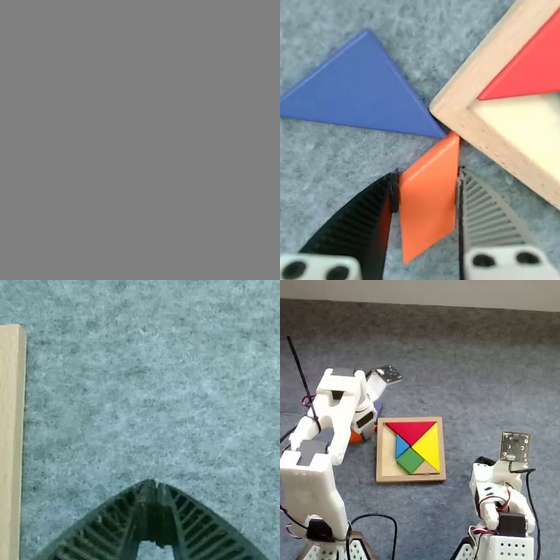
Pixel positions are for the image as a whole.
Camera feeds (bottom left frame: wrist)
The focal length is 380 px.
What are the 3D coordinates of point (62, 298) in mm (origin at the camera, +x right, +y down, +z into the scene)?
(-39, -62, 199)

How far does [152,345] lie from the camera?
181mm

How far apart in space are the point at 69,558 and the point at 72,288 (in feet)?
0.490

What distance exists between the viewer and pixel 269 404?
161mm

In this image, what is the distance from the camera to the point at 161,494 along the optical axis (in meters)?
0.121

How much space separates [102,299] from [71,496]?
10.0 cm

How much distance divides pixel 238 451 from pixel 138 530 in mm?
63

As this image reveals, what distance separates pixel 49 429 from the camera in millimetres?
173

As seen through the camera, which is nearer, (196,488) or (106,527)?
(106,527)

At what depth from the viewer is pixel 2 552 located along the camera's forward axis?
5.88 inches

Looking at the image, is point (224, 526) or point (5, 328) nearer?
point (224, 526)

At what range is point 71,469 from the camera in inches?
6.48

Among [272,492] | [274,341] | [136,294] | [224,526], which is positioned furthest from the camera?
[136,294]

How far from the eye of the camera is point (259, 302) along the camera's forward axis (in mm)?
181

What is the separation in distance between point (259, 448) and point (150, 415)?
0.161 feet

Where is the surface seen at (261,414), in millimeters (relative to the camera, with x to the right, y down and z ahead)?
(53, -2, 160)

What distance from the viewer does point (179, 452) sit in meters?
0.159
